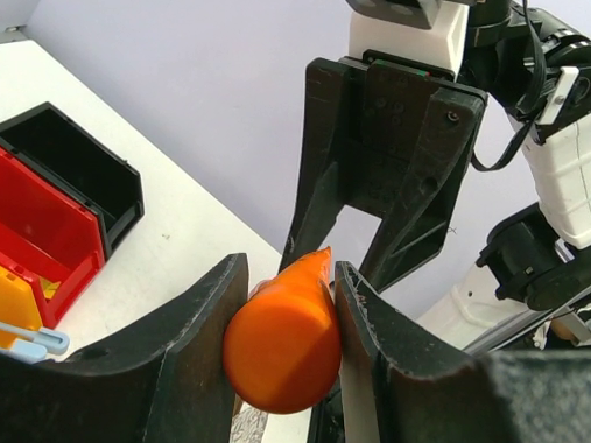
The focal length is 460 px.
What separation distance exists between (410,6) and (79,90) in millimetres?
723

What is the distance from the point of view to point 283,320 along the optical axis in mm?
92

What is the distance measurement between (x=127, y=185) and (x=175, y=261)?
0.13 meters

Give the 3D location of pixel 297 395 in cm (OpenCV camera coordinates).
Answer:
(0.0, 1.2, 3.2)

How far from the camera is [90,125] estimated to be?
28.86 inches

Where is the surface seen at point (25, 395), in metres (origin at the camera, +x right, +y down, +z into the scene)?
(-0.019, 0.012, 0.032)

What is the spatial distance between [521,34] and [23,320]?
448 millimetres

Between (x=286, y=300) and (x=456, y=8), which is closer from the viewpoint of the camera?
(x=286, y=300)

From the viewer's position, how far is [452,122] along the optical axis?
21.0 cm

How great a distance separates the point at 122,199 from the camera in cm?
62.2

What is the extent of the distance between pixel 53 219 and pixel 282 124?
435 millimetres

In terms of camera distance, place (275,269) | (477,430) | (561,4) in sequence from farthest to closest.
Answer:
1. (561,4)
2. (275,269)
3. (477,430)

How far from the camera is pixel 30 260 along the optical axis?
504 mm

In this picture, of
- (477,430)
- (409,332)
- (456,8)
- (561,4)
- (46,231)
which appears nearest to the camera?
(477,430)

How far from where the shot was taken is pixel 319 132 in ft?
0.80

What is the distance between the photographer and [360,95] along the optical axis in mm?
242

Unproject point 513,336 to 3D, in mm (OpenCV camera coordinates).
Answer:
(383, 202, 797)

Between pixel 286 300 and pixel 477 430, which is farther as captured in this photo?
pixel 286 300

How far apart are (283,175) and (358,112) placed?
0.62 metres

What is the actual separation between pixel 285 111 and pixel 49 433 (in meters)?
0.81

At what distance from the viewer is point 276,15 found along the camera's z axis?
0.74 metres

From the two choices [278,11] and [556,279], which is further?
[278,11]

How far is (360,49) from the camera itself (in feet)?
0.80
